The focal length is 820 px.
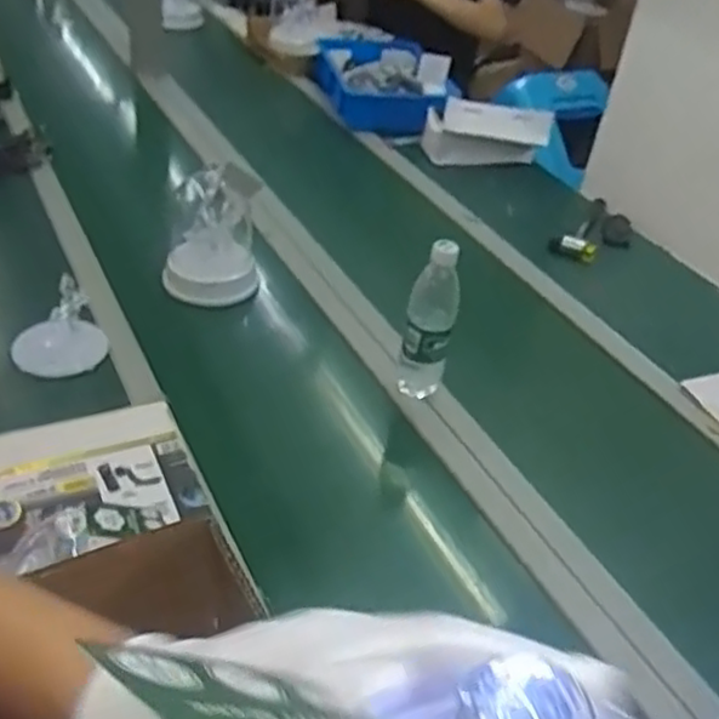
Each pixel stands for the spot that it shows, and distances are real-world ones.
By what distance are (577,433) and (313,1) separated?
1.656 m

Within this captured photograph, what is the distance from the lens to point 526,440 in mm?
1274

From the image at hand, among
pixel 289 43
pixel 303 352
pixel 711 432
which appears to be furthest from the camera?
pixel 289 43

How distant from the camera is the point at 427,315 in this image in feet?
3.588

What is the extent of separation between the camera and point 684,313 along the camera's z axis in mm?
1448

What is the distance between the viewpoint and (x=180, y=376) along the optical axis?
136.3 cm

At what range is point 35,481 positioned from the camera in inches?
37.65

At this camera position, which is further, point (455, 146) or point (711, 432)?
point (455, 146)

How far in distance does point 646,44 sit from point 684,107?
149mm

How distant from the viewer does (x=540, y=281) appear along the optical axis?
1439mm

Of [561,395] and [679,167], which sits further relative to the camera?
[679,167]

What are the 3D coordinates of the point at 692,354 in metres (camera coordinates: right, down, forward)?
(0.556, -0.005, 1.404)

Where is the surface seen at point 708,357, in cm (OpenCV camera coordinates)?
(57.7, -0.1, 139.2)

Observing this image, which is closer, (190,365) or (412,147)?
(190,365)

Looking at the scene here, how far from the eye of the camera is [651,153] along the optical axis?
173.6cm

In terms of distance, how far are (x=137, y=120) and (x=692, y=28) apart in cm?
145.9

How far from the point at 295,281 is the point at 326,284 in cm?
5.6

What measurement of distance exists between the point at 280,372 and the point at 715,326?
73.7 centimetres

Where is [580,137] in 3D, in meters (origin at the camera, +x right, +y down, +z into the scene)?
(0.567, -0.567, 2.198)

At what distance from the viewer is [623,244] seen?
1.578m

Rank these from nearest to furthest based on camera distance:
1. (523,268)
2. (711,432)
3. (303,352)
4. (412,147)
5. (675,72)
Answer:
(711,432)
(303,352)
(523,268)
(675,72)
(412,147)

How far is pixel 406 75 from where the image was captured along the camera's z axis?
6.551 ft

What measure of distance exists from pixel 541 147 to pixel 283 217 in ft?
2.568
